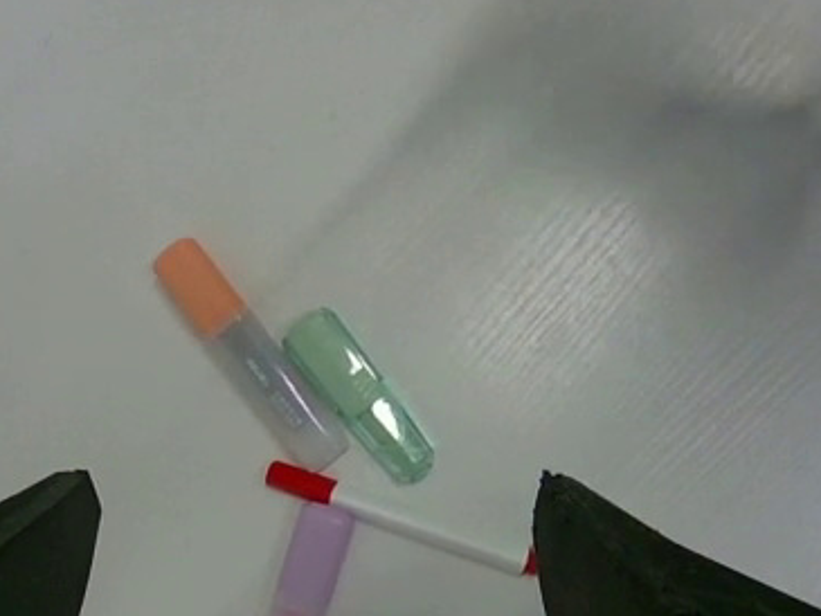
Cutting away the image from the bottom up, is the green highlighter at (x=363, y=394) gone before the red-capped pen at (x=397, y=515)? no
To push the orange highlighter at (x=223, y=315) off the farther of the photo's left and right edges, which side of it do I poke, right or left? left
After mirroring the image horizontally, which of the two has the smaller x coordinate, the green highlighter at (x=363, y=394) or the orange highlighter at (x=223, y=315)? the green highlighter
If you swept your eyes up from the bottom edge of the picture, which of the orange highlighter at (x=223, y=315) or the red-capped pen at (x=397, y=515) would you come to first? the red-capped pen
